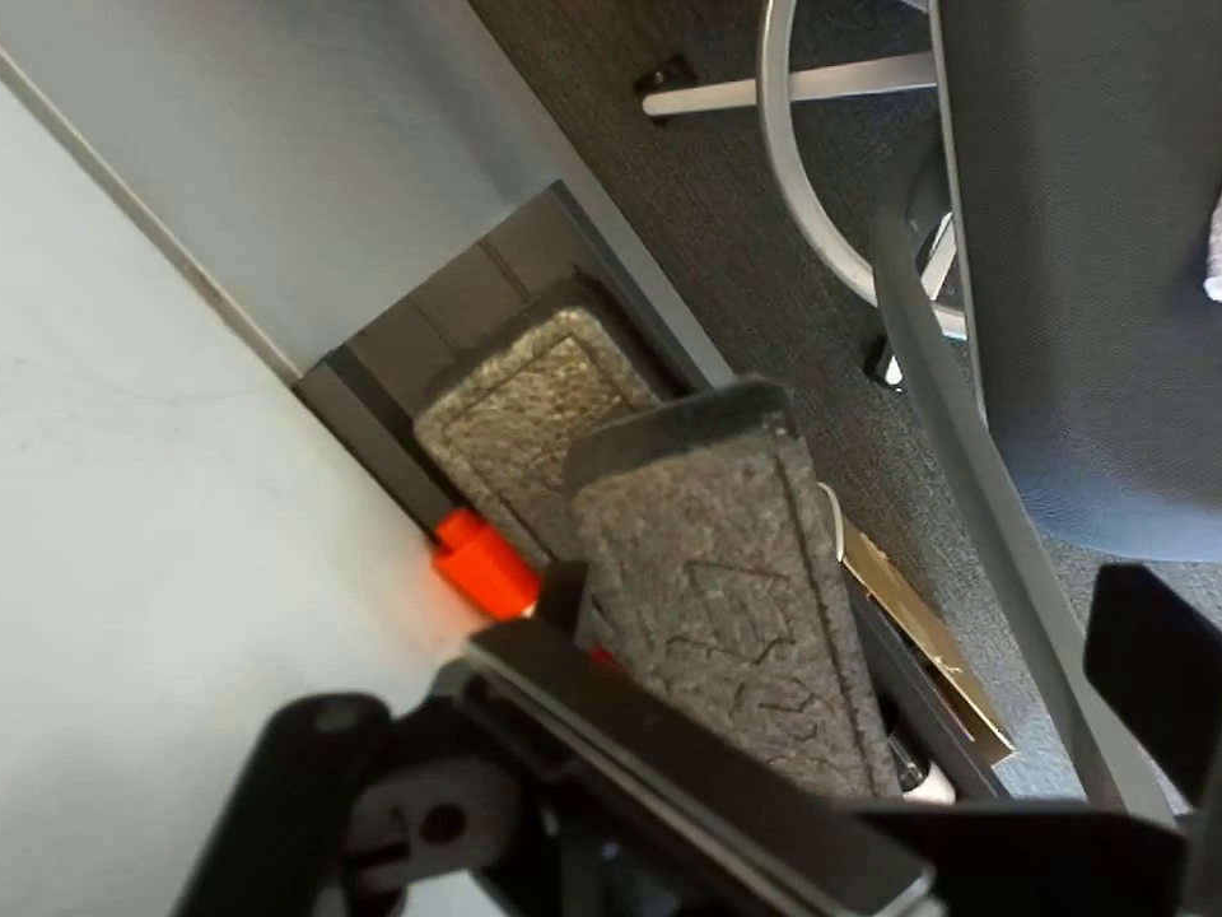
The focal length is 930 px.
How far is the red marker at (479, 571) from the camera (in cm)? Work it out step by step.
Real size: about 1.8 cm
Edge pixels: (459, 594), (509, 541)
Size in pixels = sqrt((509 - 459)^2 + (594 - 541)^2) = 73 px
Depth = focal length * real size / size in pixels = 930 * 1.8 / 73 = 22.9 cm
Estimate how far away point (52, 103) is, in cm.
19.8
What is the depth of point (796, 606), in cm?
19.7
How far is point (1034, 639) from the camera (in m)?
0.28
